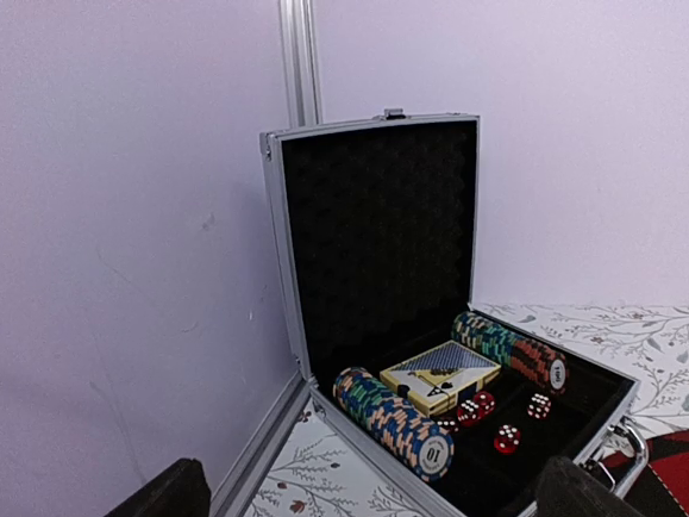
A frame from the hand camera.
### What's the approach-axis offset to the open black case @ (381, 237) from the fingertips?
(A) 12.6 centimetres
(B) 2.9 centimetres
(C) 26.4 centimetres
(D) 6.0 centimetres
(C) 26.4 centimetres

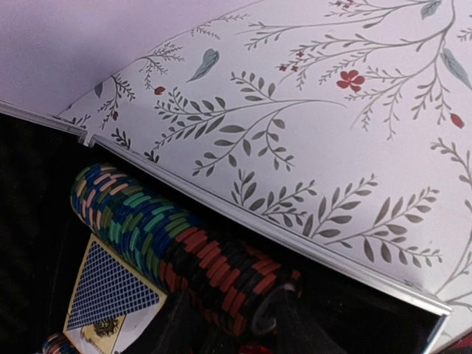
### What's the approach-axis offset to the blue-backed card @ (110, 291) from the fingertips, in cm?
1.9 centimetres

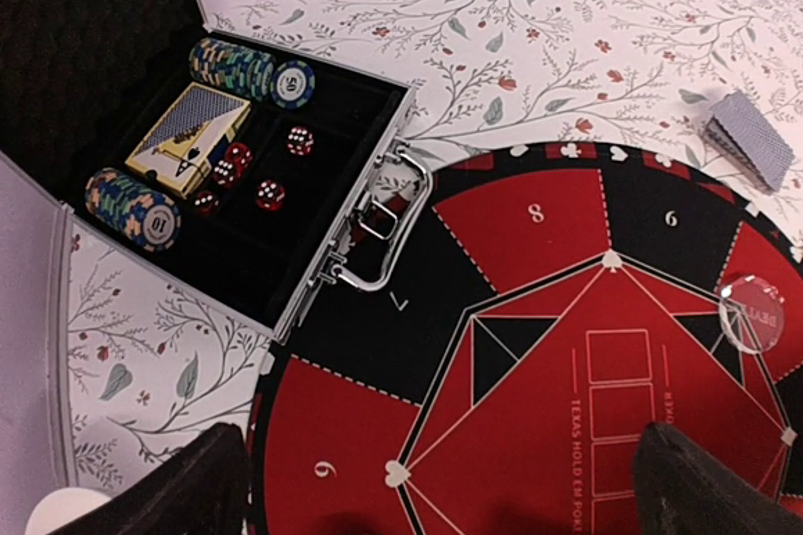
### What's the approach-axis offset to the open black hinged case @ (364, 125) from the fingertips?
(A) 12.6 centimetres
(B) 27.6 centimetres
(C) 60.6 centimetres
(B) 27.6 centimetres

